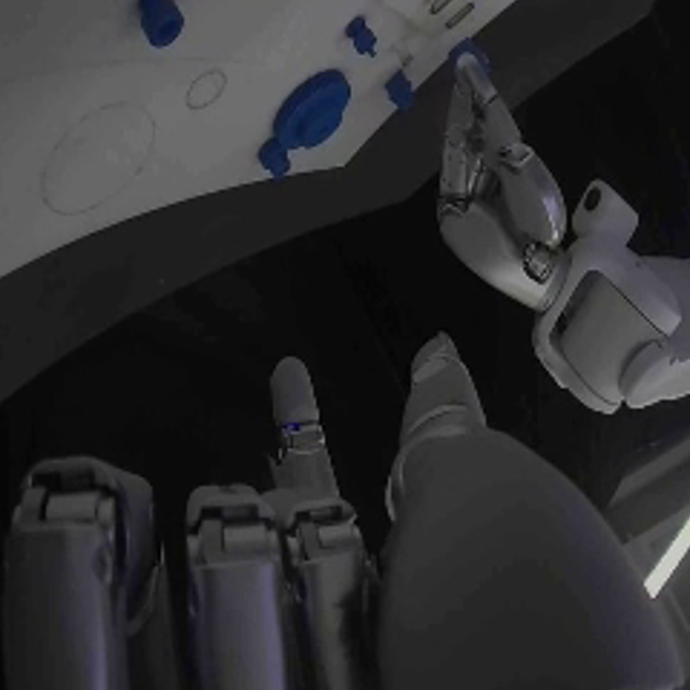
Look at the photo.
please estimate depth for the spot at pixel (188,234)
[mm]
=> roughly 329 mm
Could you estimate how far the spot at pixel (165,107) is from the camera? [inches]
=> roughly 7.2 in
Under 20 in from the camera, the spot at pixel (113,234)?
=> yep
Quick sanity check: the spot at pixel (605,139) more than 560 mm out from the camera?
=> yep
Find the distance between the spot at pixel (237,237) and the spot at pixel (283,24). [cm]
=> roughly 25.0 cm
